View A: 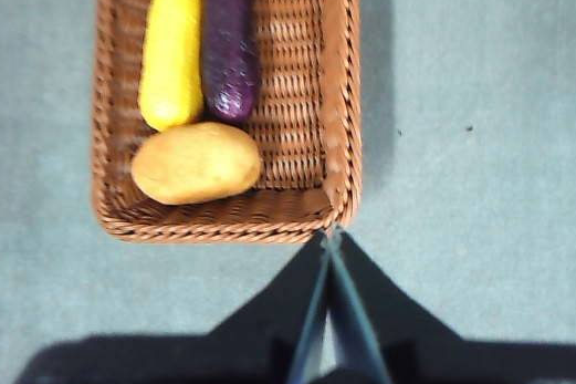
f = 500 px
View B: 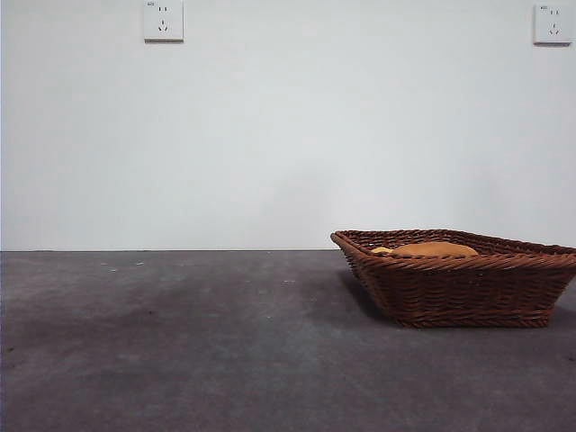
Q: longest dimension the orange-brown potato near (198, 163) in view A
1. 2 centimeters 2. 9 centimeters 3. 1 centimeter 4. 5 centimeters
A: 2
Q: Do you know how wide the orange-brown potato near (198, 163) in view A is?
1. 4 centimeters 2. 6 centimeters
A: 2
